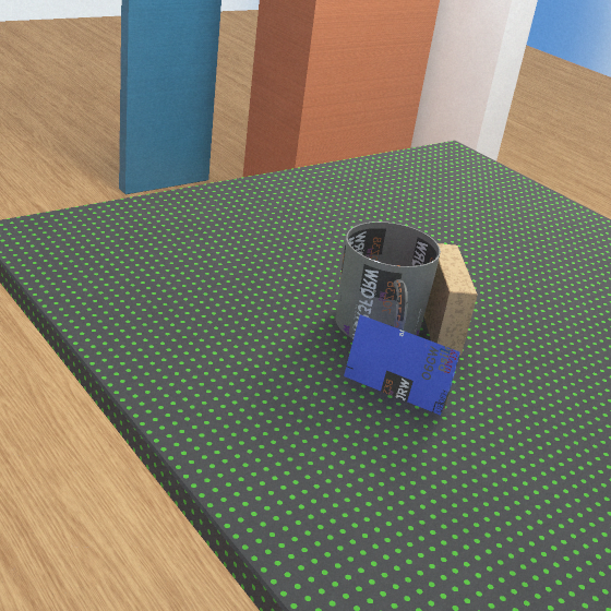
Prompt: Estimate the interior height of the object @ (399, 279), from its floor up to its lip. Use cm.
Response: 9.3 cm

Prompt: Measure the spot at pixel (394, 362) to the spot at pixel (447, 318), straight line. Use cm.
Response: 9.0 cm

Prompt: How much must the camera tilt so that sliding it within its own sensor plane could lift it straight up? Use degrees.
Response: 31°

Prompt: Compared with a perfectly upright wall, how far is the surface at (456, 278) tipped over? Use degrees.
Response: 90°

